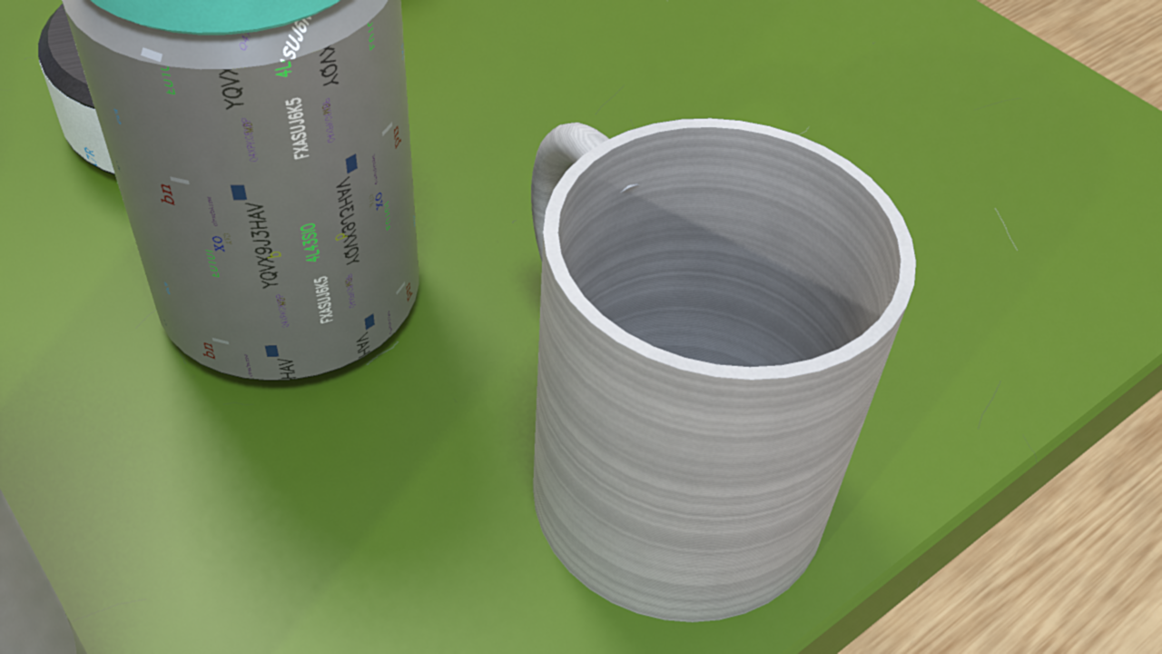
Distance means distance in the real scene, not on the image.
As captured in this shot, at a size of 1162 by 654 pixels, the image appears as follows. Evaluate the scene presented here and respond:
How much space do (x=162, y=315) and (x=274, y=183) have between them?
7.5 centimetres

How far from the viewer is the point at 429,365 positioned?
0.34 metres

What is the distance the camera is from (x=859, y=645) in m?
1.20

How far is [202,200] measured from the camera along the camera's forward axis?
28.3 cm

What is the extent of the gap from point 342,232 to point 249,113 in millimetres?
45

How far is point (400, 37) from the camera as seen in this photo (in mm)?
292

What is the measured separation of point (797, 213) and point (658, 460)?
7.4 centimetres

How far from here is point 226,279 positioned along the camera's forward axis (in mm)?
303

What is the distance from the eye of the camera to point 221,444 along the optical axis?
323 millimetres

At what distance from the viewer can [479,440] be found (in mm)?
329

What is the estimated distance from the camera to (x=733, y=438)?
241mm

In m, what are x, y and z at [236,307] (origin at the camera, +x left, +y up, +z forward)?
(0.088, 0.005, 0.310)

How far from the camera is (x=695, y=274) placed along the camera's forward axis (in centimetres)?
31.2

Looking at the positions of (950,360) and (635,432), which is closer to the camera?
(635,432)

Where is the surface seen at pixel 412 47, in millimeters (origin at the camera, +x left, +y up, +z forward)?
(62, 102, 446)

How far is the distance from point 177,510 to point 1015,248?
0.868ft

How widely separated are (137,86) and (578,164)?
0.10 metres

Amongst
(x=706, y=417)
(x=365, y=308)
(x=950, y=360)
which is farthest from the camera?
(x=950, y=360)

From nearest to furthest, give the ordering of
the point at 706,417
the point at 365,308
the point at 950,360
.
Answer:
the point at 706,417
the point at 365,308
the point at 950,360

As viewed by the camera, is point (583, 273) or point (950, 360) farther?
point (950, 360)

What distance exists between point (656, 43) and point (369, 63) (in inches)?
7.87

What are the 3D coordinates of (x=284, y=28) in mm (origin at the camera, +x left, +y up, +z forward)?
(63, 63, 259)

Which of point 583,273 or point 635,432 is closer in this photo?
point 635,432
